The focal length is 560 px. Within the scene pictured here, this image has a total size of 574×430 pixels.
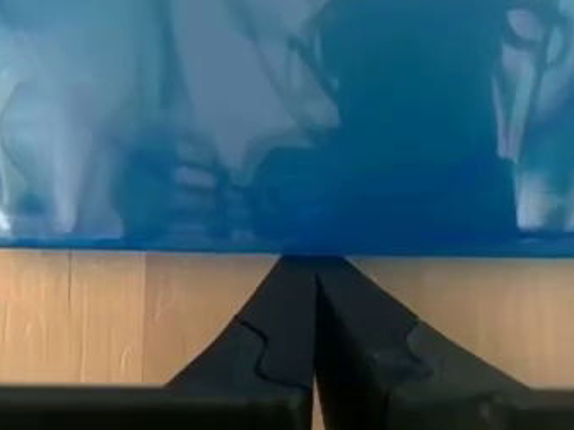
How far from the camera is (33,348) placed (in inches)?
4.65

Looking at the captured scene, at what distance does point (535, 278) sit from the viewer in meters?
0.103

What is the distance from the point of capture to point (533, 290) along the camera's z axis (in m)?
0.103

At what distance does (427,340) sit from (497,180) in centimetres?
4.2

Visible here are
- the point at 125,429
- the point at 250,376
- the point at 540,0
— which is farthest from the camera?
the point at 540,0

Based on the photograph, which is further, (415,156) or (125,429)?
(415,156)

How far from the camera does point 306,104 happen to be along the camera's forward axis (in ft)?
0.340

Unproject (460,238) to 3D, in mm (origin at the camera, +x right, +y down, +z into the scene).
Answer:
(31, 4, 102)

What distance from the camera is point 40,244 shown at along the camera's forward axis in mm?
111

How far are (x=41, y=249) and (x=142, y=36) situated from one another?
5.2cm

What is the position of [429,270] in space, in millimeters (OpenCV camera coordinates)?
(27, 10, 106)

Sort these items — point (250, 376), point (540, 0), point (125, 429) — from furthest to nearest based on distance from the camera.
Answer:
point (540, 0) > point (250, 376) > point (125, 429)

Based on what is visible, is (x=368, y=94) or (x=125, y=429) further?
(x=368, y=94)

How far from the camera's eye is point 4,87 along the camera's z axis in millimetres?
109

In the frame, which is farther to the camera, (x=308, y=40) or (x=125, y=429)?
(x=308, y=40)

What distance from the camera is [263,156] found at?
4.11 inches

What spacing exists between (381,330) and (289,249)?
0.034m

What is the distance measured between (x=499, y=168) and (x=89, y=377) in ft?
0.302

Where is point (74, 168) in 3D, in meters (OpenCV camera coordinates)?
(-0.043, -0.009, 0.108)

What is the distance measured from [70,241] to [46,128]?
0.023 meters

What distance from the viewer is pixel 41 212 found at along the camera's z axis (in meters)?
0.109

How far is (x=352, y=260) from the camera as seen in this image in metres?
0.106

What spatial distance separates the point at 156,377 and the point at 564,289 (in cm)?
8.0
